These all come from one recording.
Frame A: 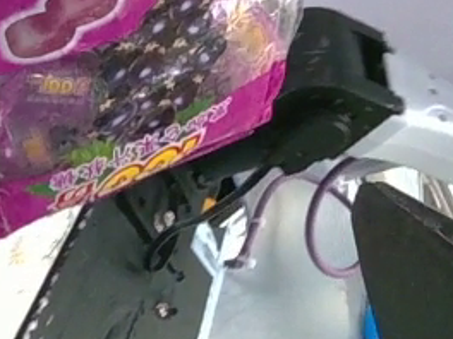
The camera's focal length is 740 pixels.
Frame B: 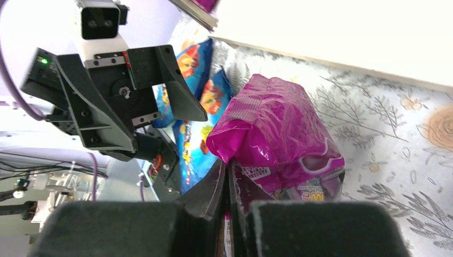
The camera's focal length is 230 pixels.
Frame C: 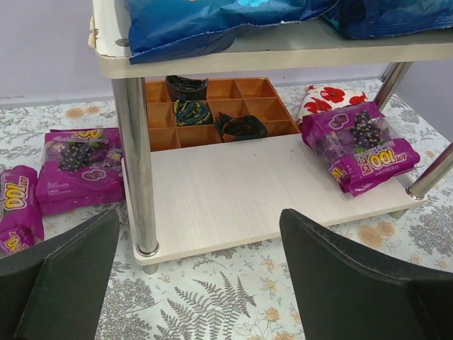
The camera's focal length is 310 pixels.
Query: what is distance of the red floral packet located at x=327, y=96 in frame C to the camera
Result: 31.0 in
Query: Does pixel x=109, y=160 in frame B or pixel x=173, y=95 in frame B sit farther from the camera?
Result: Pixel x=109, y=160 in frame B
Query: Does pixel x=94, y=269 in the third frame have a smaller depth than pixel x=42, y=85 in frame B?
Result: Yes
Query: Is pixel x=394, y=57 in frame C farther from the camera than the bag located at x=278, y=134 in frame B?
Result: Yes
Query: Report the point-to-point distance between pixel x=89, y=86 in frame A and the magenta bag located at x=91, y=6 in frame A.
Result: 1.2 in
